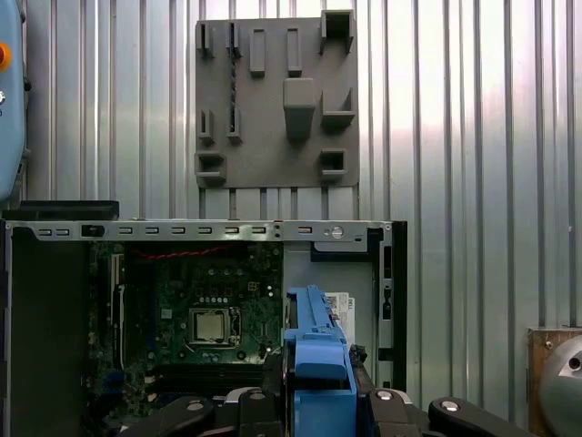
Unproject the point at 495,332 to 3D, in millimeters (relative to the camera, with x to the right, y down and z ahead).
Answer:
(262, 141, 458)

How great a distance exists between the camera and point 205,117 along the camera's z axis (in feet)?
1.45

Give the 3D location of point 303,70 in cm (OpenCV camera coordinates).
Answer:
(1.6, -19.3, 45.4)

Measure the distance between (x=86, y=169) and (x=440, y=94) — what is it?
18.53 inches

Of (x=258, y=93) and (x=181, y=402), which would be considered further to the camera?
(x=258, y=93)

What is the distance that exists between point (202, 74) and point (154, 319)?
31.5cm

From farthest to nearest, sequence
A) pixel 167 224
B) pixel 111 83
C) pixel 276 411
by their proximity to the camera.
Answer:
1. pixel 111 83
2. pixel 167 224
3. pixel 276 411

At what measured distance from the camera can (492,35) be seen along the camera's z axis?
46.1 centimetres

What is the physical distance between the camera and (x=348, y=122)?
44.1 centimetres

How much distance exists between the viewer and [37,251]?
0.34 meters

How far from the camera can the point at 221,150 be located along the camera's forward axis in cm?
45.7

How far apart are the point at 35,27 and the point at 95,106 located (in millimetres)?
134

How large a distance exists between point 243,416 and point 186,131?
42.5 cm

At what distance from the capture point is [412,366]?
460mm

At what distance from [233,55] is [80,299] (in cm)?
35.2

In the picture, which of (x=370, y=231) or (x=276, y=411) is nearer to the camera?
(x=276, y=411)

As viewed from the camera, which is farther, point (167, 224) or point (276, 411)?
point (167, 224)

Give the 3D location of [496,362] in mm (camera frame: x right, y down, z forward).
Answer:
(264, 180, 458)

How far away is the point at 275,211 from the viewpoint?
462mm

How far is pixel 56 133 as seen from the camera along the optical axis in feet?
1.54

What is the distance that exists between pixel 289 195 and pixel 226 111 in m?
0.13

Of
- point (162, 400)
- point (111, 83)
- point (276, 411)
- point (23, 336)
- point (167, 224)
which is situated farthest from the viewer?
point (111, 83)

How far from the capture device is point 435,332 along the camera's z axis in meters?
0.46
